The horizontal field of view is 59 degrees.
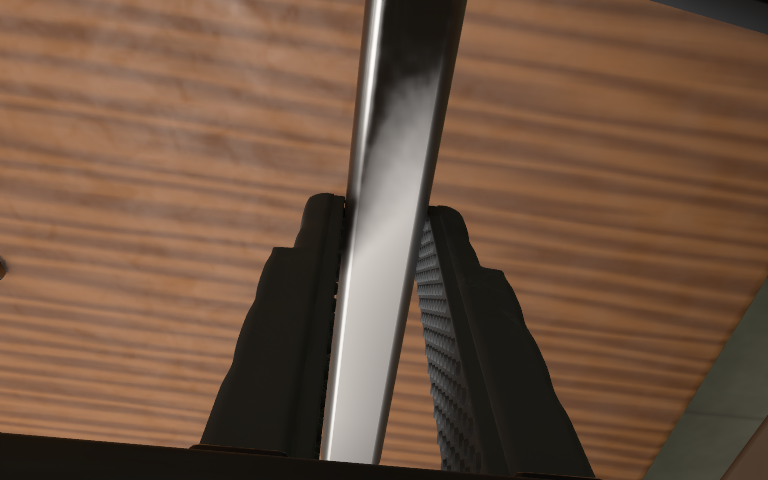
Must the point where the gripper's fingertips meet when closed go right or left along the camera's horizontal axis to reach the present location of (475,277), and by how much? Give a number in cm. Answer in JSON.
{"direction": "right", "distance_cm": 2.2}

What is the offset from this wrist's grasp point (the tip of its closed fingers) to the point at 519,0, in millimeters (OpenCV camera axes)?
(98, -171, 278)

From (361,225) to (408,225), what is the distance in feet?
0.044

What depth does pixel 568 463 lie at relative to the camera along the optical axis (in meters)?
0.098

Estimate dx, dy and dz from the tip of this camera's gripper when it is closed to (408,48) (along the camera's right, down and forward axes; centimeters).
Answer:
(0.7, -4.5, -4.6)

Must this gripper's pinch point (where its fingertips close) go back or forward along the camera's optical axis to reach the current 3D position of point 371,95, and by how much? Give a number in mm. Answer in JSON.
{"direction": "back", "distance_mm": 38}

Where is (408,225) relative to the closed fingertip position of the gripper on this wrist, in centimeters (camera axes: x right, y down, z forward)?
(0.8, -0.3, -1.4)

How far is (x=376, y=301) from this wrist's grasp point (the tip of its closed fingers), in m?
0.021

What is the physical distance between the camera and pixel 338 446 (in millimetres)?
258

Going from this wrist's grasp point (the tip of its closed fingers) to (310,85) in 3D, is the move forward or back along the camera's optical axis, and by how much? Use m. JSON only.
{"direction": "forward", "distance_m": 0.321}

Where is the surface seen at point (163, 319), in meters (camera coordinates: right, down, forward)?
(-0.225, 0.081, 0.688)

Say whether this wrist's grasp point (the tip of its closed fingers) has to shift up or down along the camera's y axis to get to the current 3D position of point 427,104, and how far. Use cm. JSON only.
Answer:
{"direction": "up", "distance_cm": 3.3}

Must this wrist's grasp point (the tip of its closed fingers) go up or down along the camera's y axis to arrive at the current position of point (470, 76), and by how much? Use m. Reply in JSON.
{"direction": "up", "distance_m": 0.125}

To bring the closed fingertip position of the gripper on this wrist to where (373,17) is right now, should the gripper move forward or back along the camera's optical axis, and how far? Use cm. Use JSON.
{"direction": "back", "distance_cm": 5.0}

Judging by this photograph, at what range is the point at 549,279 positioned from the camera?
64.5cm

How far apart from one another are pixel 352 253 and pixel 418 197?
2.8 centimetres

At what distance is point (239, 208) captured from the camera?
0.602m

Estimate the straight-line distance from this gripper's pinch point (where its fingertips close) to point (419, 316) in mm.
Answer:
477

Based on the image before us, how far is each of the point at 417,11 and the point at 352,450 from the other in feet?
0.557

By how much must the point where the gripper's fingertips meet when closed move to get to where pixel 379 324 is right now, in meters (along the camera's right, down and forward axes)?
(-0.001, 0.028, 0.010)
